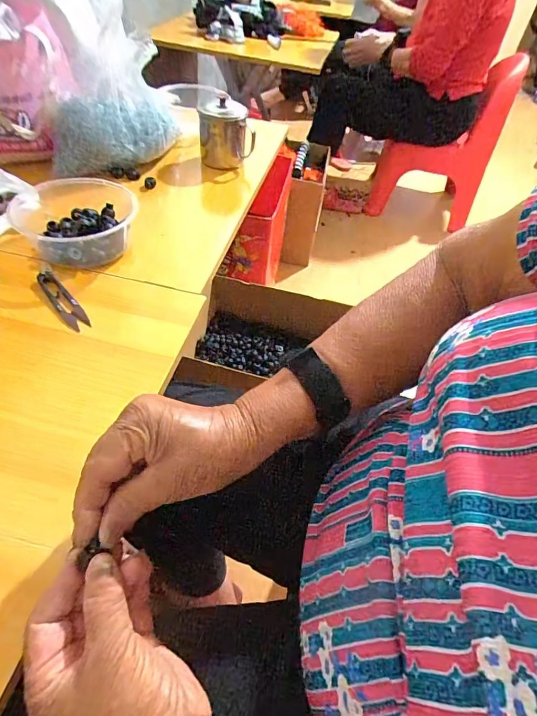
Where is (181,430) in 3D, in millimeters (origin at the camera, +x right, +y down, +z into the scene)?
(-54, 45, 254)

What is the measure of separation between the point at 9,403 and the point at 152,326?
15.4 cm

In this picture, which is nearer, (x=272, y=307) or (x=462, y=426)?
(x=462, y=426)

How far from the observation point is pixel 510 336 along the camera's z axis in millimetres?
184

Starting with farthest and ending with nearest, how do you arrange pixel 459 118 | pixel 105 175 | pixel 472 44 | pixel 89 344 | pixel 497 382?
pixel 459 118 > pixel 472 44 > pixel 105 175 > pixel 89 344 > pixel 497 382

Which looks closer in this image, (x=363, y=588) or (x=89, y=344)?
(x=363, y=588)

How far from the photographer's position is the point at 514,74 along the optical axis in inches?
52.07

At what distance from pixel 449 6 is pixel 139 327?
128.9 cm

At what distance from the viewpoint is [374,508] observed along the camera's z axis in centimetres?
24.2

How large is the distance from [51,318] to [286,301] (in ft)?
1.871

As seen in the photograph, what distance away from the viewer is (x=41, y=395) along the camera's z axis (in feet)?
1.226

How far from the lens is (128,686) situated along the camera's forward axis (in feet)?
0.691

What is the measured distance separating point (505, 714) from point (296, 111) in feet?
8.568

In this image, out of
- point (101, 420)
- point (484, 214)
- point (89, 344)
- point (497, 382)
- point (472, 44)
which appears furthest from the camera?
point (484, 214)

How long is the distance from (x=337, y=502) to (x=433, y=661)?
128 millimetres

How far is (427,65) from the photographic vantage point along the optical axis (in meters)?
1.225

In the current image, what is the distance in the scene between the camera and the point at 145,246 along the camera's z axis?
2.513 feet

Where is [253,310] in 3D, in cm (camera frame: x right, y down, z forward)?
(-3.5, -11.0, 94.2)

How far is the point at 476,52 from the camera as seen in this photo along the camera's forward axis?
1256 mm

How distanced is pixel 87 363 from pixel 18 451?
0.331 feet

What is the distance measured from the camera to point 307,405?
28.5 cm

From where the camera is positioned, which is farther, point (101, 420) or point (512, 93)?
point (512, 93)

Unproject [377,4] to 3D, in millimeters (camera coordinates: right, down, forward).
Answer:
(535, -1730, 1980)
